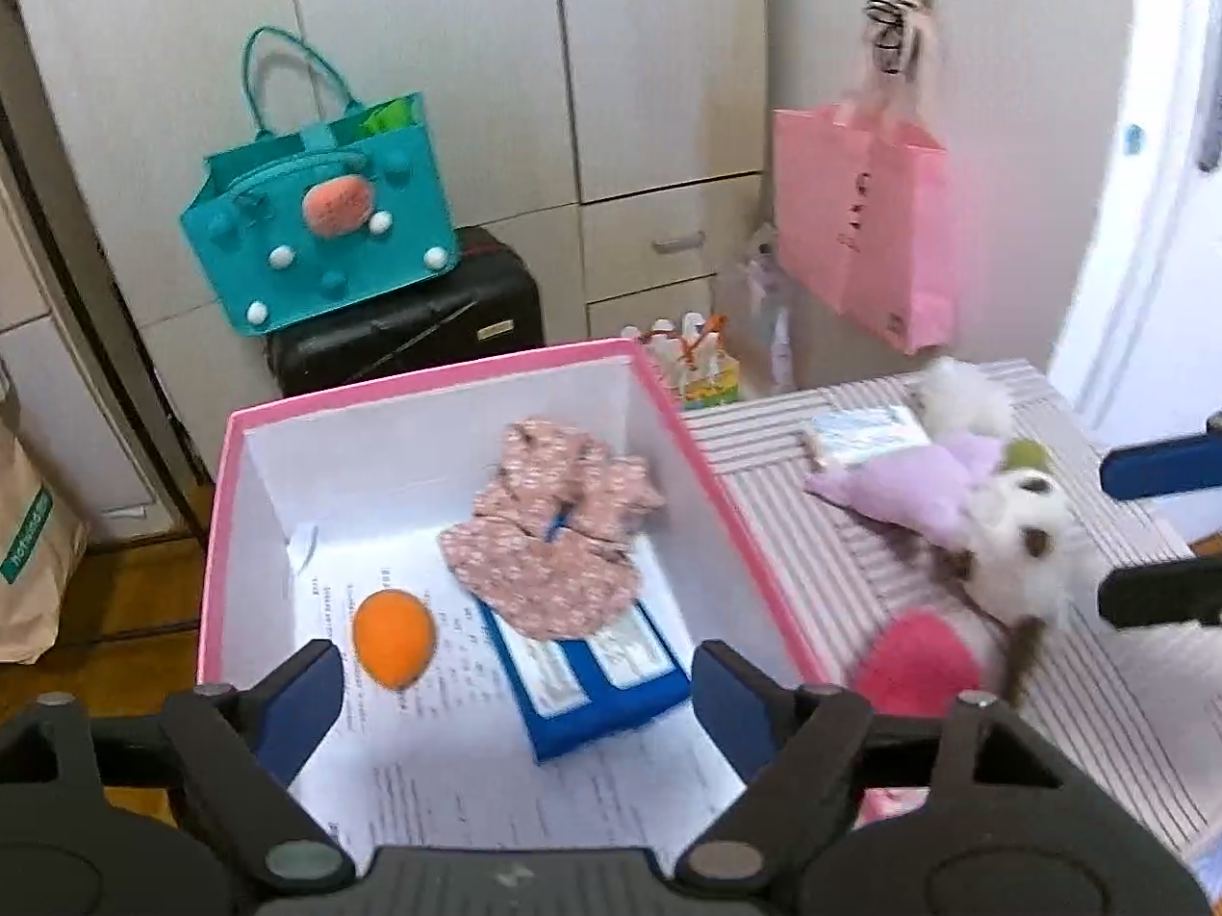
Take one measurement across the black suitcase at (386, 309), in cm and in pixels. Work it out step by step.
Real size ~ 33.7 cm
Endpoints: (275, 332), (534, 281)
Size in pixels = sqrt((534 - 275)**2 + (332 - 281)**2) = 264 px
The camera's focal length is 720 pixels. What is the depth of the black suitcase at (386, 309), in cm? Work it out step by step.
Distance from the camera = focal length * real size / size in pixels = 720 * 33.7 / 264 = 91.9 cm
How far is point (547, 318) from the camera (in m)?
1.192
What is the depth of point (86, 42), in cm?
66.9
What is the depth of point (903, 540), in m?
0.378
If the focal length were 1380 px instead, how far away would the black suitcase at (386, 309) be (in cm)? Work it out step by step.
Distance from the camera = focal length * real size / size in pixels = 1380 * 33.7 / 264 = 176.2 cm
